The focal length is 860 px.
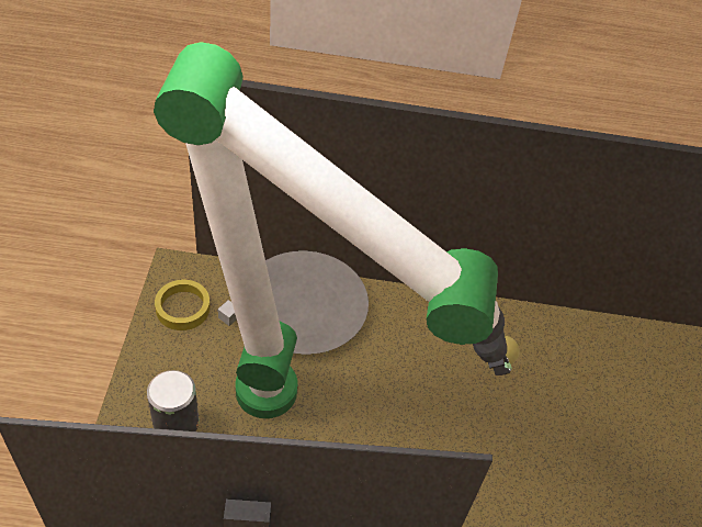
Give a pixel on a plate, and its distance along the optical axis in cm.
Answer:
[317,299], 159.9 cm

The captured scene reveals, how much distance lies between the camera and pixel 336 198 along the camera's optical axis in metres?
0.984

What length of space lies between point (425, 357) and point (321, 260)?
0.901 ft

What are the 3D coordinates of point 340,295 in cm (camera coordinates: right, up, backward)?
(-1.9, -6.1, -160.6)

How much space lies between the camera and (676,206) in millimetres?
1806

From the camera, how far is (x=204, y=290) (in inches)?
61.61

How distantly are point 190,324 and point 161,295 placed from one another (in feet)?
0.256

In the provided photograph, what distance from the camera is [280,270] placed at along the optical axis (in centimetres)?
162.4

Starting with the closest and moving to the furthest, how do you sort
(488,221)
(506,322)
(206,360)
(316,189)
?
1. (316,189)
2. (206,360)
3. (506,322)
4. (488,221)

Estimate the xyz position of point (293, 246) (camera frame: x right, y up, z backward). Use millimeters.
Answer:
(-138, 41, -2053)

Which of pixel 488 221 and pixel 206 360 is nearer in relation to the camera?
pixel 206 360

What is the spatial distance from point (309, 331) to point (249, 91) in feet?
1.650

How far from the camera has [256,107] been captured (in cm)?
98.1

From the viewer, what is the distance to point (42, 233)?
2.579 meters

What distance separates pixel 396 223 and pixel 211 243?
1.146 meters

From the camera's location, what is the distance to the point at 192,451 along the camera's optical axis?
960 mm

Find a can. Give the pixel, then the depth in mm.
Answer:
(173, 402), 1319 mm

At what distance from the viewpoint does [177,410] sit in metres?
1.316

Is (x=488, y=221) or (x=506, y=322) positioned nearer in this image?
(x=506, y=322)
